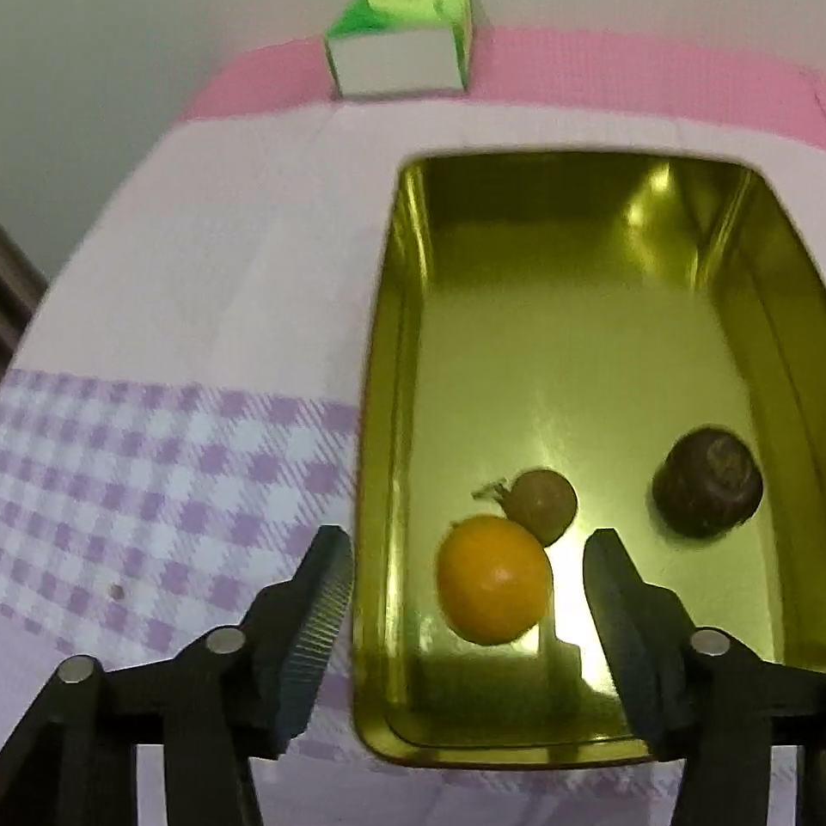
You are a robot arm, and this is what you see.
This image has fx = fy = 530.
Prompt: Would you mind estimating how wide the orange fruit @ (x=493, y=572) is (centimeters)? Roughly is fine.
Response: about 3 centimeters

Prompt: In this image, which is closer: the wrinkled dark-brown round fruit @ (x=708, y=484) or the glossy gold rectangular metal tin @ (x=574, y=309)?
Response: the wrinkled dark-brown round fruit

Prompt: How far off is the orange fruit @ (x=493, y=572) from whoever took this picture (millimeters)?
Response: about 145 millimeters

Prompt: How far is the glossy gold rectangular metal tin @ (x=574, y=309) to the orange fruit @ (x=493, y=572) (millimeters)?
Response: about 129 millimeters

